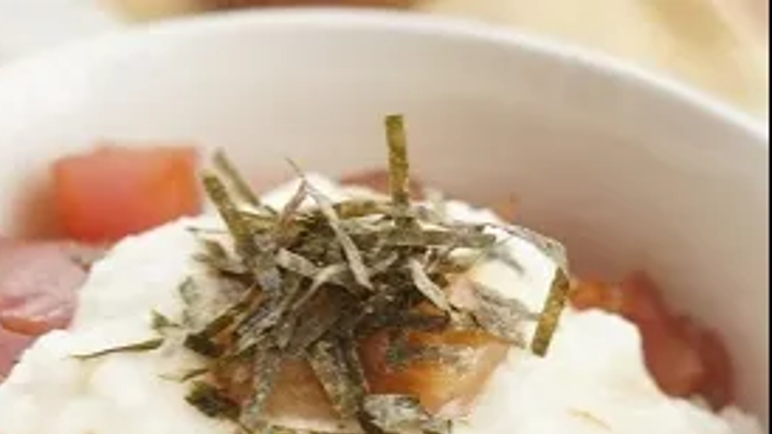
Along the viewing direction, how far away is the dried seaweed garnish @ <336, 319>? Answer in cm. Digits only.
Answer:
29.3
